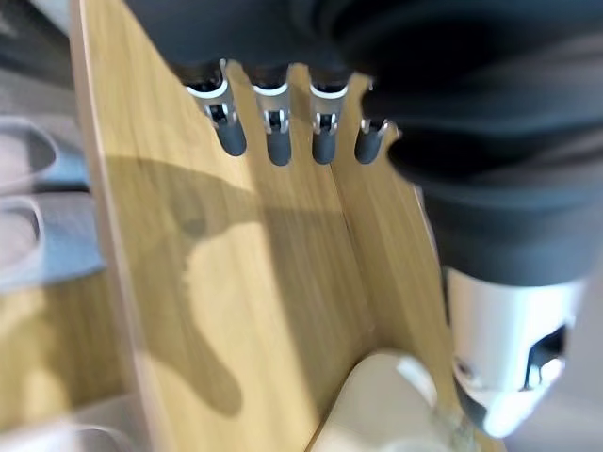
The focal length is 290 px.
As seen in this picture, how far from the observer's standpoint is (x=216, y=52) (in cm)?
7.5

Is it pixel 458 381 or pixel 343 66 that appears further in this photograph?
pixel 458 381

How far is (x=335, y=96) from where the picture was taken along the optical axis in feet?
0.399

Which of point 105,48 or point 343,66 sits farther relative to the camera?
point 105,48

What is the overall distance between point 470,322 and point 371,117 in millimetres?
57

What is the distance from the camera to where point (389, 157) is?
2.78 inches

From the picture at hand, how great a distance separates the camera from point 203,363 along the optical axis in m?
0.149

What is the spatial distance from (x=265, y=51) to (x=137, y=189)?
10.4 centimetres

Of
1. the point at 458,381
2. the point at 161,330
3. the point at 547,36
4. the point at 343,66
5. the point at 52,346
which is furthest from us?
the point at 52,346

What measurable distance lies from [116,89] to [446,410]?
1.018 ft

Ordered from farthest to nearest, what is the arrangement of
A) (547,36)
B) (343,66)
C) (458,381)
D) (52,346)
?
(52,346)
(458,381)
(343,66)
(547,36)

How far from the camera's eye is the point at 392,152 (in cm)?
6.9

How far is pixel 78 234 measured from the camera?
0.373 m

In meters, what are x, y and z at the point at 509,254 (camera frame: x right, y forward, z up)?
(0.042, 0.061, -0.002)

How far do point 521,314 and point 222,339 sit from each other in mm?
138

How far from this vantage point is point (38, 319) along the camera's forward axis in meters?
0.367

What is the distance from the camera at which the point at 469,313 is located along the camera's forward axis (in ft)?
0.249

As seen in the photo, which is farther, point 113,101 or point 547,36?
point 113,101

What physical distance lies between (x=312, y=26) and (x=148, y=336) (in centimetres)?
13.3

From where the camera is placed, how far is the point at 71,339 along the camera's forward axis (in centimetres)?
39.1

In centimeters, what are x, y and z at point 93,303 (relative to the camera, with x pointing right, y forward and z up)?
(-30.6, 42.3, -8.7)

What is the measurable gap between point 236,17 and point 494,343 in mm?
99

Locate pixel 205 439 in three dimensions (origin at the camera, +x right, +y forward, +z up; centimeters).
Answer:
(-4.8, 13.9, -9.2)
